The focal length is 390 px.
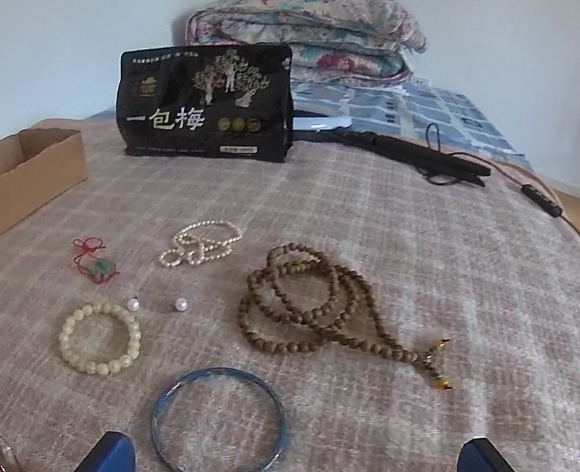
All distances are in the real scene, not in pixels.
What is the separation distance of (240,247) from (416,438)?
0.200 m

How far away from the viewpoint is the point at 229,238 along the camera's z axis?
328 millimetres

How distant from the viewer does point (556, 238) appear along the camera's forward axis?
37.9 centimetres

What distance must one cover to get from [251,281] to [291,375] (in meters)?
0.076

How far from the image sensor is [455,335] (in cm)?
23.9

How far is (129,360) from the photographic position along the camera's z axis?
0.684 feet

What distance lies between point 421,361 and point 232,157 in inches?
14.51

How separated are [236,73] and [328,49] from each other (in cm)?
81.5

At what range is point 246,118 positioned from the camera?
0.475m

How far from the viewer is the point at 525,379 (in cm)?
20.6

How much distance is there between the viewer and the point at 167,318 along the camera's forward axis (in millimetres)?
243

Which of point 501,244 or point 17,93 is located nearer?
point 501,244

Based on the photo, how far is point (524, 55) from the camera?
52.45 inches

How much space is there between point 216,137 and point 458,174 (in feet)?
1.051

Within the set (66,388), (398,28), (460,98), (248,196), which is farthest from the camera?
(460,98)

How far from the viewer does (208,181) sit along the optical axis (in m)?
0.432

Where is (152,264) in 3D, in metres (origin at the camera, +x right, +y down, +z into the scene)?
(-0.108, 0.020, 0.293)

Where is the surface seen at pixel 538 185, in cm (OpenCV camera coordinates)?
(41.2, -10.7, 56.0)

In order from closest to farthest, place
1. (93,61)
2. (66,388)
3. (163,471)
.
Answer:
(163,471)
(66,388)
(93,61)

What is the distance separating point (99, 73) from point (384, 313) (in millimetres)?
968

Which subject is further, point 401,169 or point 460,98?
point 460,98

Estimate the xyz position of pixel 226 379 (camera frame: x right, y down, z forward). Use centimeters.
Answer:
(-3.5, 7.8, 20.2)

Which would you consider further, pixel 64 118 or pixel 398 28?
pixel 398 28
